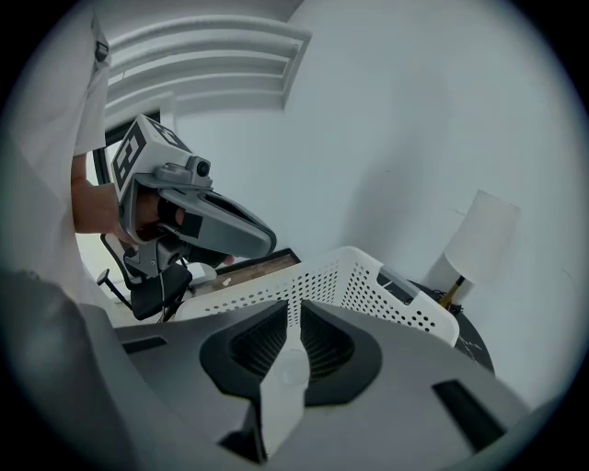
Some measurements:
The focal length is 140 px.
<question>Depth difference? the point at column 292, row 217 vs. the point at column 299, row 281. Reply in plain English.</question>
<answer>1071 mm behind.</answer>
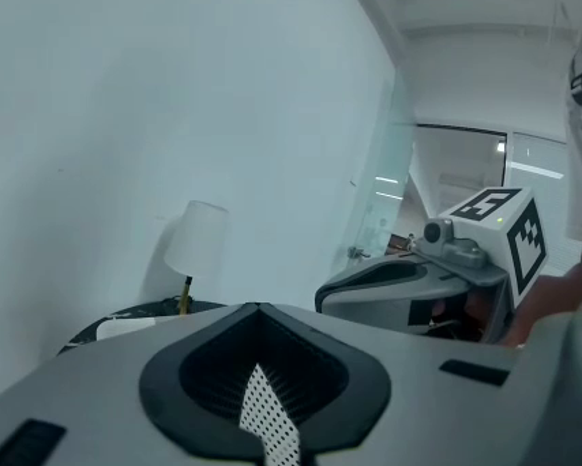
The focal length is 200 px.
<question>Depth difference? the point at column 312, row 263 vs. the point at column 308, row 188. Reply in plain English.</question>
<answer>213 mm behind.</answer>
